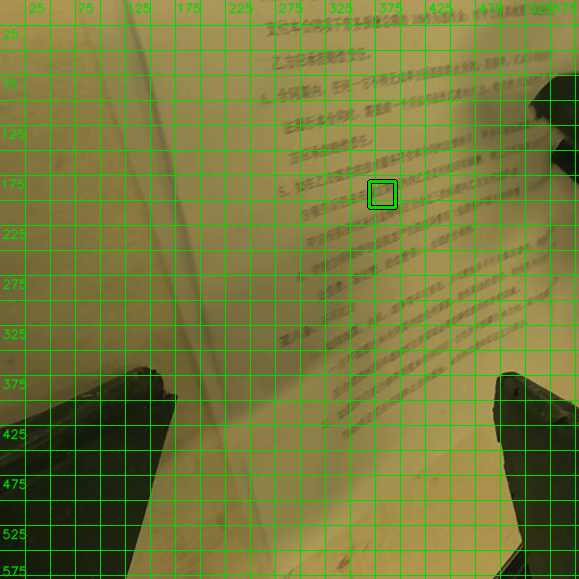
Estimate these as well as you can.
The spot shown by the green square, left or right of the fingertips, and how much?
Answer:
0.7 inches to the right
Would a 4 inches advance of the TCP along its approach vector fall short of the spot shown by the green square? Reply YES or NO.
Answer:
NO
